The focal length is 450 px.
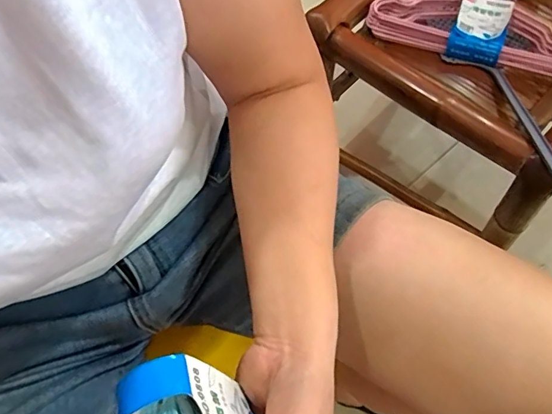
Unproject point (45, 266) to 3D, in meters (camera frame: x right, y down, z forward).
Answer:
(-0.117, 0.031, 0.254)

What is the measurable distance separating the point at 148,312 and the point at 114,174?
0.615ft

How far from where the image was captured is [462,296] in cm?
30.6

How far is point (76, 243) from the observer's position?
25.3cm

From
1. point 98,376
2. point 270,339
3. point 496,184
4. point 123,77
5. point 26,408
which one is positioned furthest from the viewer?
point 496,184

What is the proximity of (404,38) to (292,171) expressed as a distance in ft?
1.298

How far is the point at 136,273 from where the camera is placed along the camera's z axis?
1.227ft

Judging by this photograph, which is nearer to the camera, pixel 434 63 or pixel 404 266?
pixel 404 266

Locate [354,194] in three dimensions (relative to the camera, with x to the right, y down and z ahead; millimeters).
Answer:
(71, -11, 391)

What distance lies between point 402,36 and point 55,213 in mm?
525

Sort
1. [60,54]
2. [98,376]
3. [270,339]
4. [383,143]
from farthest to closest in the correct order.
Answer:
[383,143] > [98,376] > [270,339] > [60,54]

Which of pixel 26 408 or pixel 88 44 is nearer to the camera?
pixel 88 44

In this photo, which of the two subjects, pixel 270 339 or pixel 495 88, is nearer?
pixel 270 339

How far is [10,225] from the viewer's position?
0.232 m

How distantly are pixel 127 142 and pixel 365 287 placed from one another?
0.684ft

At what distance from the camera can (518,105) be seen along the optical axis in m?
0.530

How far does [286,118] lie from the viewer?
0.323 m

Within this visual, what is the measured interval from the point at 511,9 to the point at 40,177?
592 millimetres

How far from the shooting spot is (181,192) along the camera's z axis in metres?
0.378

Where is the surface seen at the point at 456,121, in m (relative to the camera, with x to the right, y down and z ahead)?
(0.227, -0.107, 0.540)

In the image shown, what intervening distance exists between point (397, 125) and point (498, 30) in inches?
14.58

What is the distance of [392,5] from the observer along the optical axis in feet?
2.012

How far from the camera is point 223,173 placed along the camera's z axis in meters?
0.425
